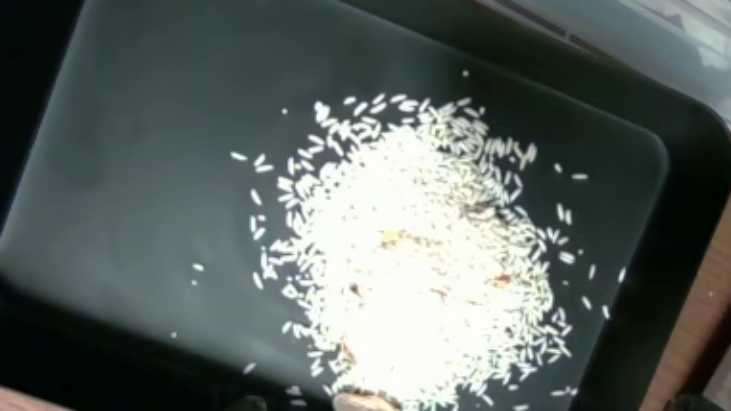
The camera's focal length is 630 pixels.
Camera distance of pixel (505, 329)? Approximately 26.2 cm
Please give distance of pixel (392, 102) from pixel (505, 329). Approximately 10.7 cm
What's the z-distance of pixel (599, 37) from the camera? Approximately 24.1 cm
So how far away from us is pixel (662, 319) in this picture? Approximately 22.7 cm
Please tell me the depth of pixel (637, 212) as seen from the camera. Approximately 25.4 cm
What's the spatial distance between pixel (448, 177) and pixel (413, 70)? Approximately 4.6 cm
